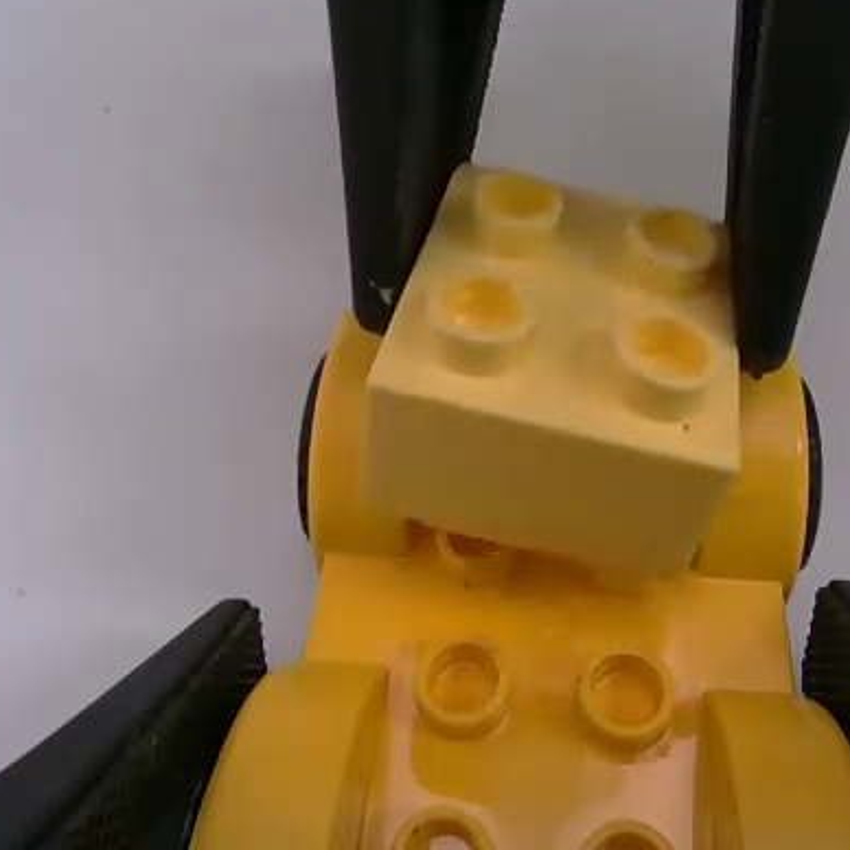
Sideways adjustment for the yellow block at (555, 373)? Report lengths in cm.
Answer:
0.3 cm right
Wrist camera view: which way, up or down, to aim the gripper at the yellow block at (555, 373)?
Answer:
up
